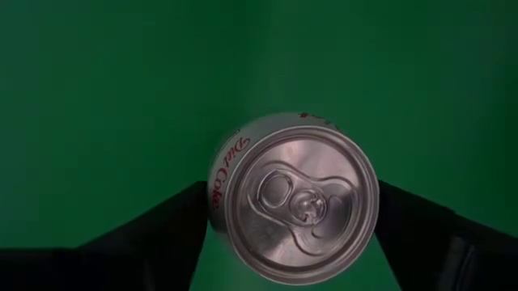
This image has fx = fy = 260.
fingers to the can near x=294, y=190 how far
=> Approx. 25 millimetres
